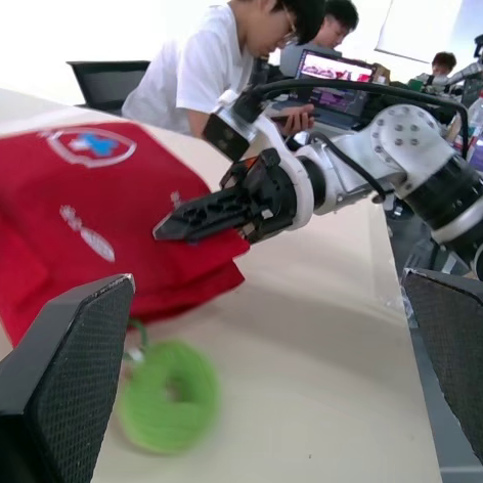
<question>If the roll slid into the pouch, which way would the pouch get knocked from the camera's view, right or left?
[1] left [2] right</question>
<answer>1</answer>
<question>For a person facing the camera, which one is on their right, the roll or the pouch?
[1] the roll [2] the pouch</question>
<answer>2</answer>
